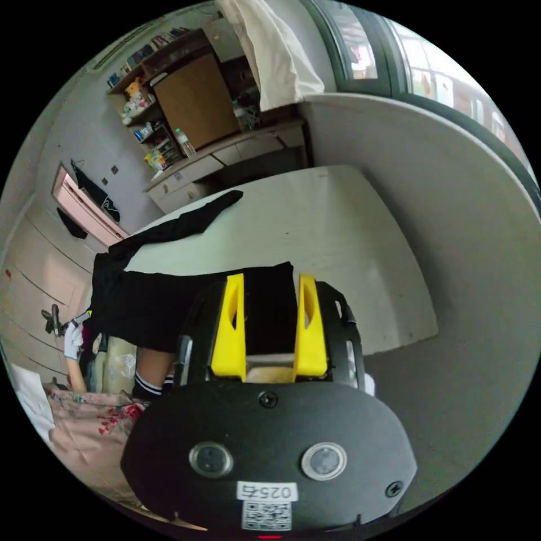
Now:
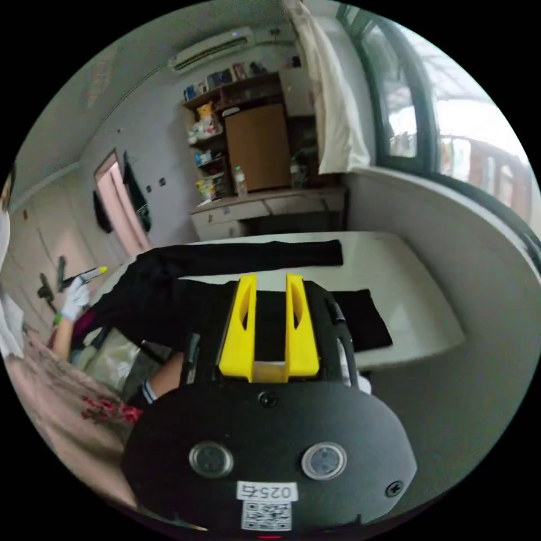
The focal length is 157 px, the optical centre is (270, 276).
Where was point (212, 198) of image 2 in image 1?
[164, 168]
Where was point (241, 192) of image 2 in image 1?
[189, 152]
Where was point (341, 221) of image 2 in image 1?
[305, 155]
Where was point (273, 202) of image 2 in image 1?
[223, 153]
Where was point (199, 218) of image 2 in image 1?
[155, 193]
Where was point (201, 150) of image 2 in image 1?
[140, 125]
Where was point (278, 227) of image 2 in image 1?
[243, 175]
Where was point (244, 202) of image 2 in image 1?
[194, 162]
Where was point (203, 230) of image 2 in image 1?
[164, 202]
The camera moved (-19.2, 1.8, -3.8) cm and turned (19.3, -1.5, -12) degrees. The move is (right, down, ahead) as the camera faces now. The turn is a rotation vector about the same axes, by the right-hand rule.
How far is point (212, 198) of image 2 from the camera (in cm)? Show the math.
Match in image 1: (164, 168)
Lens distortion: too large to triangulate
Depth by eye ≈ 160.0 cm
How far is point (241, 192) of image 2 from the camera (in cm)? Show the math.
Match in image 1: (189, 152)
Lens distortion: too large to triangulate
Depth by eye ≈ 138.5 cm
